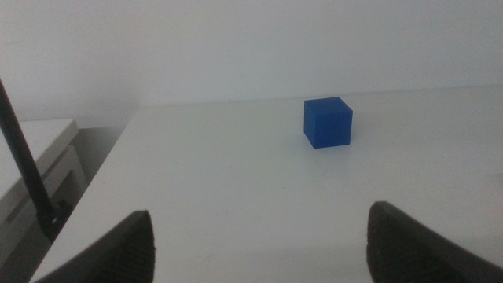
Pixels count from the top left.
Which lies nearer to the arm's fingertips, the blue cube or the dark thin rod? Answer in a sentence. Comparing distances from the fingertips to the blue cube and to the dark thin rod, the shorter one belongs to the blue cube.
